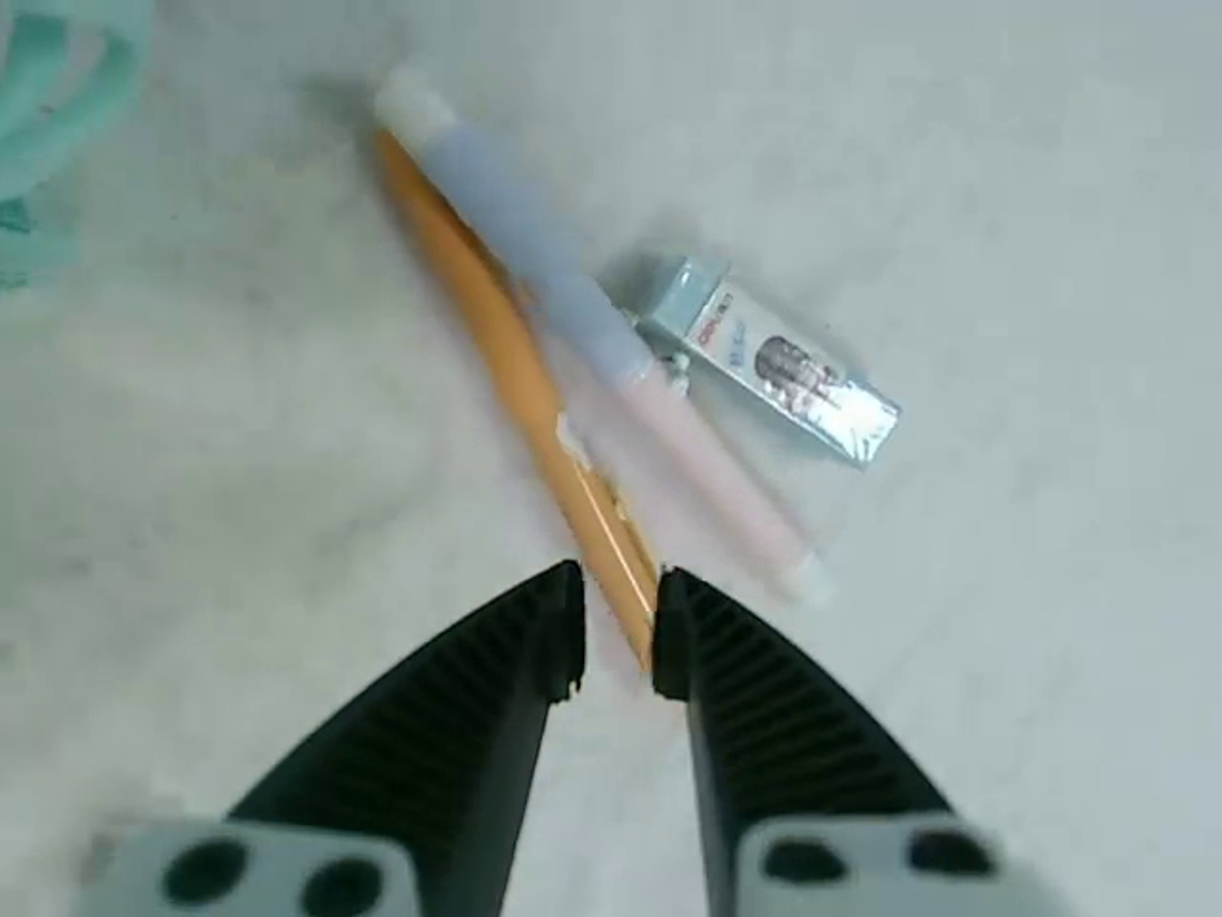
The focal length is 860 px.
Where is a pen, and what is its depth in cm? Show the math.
Location: (613, 549)
Edges: (505, 405), (552, 380)
Span in the image = √((552 − 505)² + (405 − 380)²) = 53 px
Physical span ≈ 1.1 cm
Depth = focal length × physical span / span in the image = 860 × 1.1 / 53 = 17.8 cm
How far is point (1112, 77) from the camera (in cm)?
20.8
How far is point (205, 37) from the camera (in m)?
0.164
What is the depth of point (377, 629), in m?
0.184
